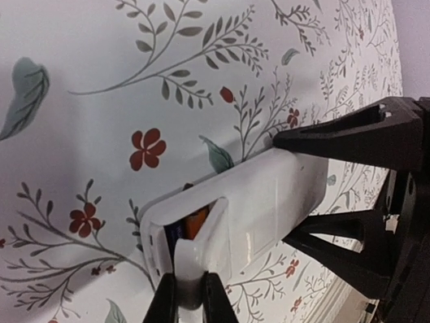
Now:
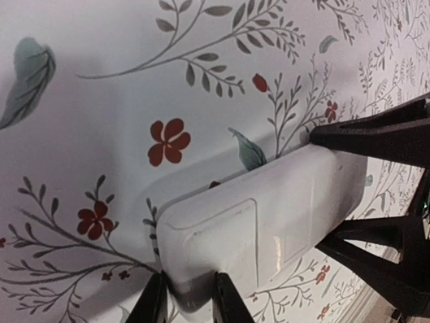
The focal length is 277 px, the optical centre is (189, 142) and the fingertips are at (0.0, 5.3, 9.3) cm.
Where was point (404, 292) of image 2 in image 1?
[366, 278]
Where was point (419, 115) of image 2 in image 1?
[373, 119]
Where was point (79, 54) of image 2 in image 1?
[69, 73]
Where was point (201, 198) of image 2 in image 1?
[178, 198]
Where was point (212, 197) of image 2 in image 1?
[188, 197]
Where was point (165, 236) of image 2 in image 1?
[148, 233]
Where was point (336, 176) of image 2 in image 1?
[299, 176]
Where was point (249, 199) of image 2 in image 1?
[221, 198]
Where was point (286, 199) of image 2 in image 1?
[252, 197]
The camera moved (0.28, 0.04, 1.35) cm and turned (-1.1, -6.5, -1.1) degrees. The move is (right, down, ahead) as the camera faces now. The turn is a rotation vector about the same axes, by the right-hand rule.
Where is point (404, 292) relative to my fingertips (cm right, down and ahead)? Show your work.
Match in image 1: (366, 278)
Lens distortion: too large to triangulate
Estimated depth ≈ 9.1 cm
Right of the camera ≈ 10.2 cm
Down from the camera ≈ 7.1 cm
Offset = (right, down, depth) − fingertips = (10.2, 7.1, 9.1) − (0.0, 5.3, 9.3) = (10.2, 1.8, -0.2) cm
Between the fingers? no
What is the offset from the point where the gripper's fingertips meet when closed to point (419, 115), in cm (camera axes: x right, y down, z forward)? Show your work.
Match in image 1: (373, 119)
Lens distortion: too large to triangulate
Estimated depth ≈ 10.7 cm
Right of the camera ≈ 11.6 cm
Down from the camera ≈ -1.4 cm
Offset = (right, down, depth) − fingertips = (11.6, -1.4, 10.7) − (0.0, 5.3, 9.3) = (11.6, -6.7, 1.4) cm
Between the fingers? no
